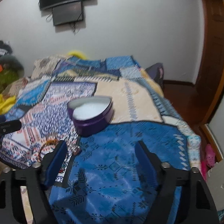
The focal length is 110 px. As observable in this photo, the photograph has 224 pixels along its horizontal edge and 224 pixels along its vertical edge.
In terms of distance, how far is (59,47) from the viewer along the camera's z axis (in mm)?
1231

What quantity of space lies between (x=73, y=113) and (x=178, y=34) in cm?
188.0

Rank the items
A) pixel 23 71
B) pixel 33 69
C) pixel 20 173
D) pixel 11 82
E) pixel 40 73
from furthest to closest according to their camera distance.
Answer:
pixel 23 71 > pixel 11 82 > pixel 33 69 > pixel 40 73 > pixel 20 173

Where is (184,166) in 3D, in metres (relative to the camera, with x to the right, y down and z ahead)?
(0.122, 0.086, 0.140)

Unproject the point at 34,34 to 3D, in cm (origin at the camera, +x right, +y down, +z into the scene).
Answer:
(-104.0, -112.5, 100.5)

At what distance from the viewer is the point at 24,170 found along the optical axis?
0.183 ft

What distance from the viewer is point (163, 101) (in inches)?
12.48

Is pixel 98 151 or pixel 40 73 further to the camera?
pixel 40 73

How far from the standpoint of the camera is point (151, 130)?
19.7 cm

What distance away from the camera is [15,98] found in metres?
0.540

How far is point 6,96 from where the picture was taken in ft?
2.393

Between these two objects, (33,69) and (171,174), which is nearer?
(171,174)

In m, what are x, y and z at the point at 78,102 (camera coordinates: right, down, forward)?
(-0.078, -0.023, 0.256)

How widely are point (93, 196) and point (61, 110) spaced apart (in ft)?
0.733

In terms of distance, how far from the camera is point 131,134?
0.190 meters

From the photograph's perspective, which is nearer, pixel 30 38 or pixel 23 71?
pixel 30 38

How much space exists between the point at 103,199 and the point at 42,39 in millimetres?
1767

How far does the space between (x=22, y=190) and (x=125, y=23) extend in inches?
64.66

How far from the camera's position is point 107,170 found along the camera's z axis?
0.143 m

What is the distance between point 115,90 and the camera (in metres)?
0.344

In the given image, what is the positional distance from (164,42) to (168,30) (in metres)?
0.205

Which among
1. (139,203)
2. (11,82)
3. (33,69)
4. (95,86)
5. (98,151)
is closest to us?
(139,203)

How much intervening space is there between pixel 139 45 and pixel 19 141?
1616mm
